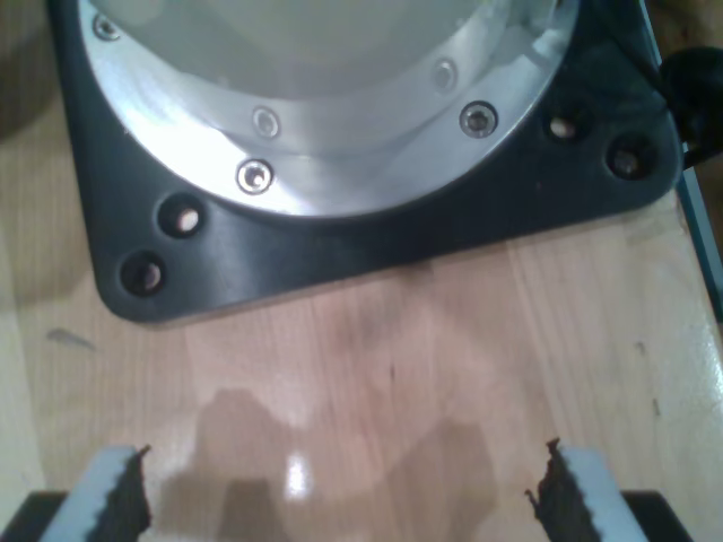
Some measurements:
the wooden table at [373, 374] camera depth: 169 millimeters
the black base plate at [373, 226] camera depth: 168 millimeters
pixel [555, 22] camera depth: 159 millimeters
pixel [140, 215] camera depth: 173 millimeters
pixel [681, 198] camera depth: 167 millimeters
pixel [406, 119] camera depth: 155 millimeters
